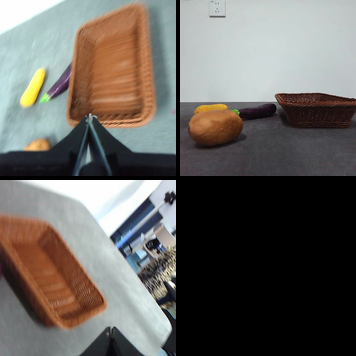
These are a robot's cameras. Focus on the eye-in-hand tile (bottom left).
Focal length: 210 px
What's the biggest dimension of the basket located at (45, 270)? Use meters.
0.279 meters

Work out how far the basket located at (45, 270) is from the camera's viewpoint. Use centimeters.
53.1 centimeters

